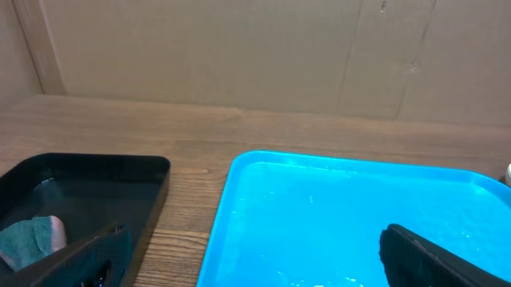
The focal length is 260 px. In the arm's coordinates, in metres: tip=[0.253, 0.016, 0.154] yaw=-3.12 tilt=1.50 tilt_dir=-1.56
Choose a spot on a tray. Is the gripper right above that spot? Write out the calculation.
Tray: pixel (350, 208)
Where the gripper would land: below the picture
Error right in the picture ~ 0.138 m
Error up in the picture ~ 0.190 m
Picture right, in the arm's axes = (cos(yaw), sin(yaw)) = (cos(-3.12), sin(-3.12)) = (-1.000, -0.022)
Picture up, in the arm's axes = (-sin(yaw), cos(yaw)) = (0.022, -1.000)
Move = error right * picture right + error up * picture up = 0.138 * (-1.000, -0.022) + 0.190 * (0.022, -1.000) = (-0.134, -0.193) m
Target = tip + move = (0.253, 0.016) + (-0.134, -0.193) = (0.119, -0.177) m
Distance to move = sqrt((-0.134)**2 + (-0.193)**2) = 0.235 m
Lined up (within 0.02 m)? 0.235 >= 0.02, so no
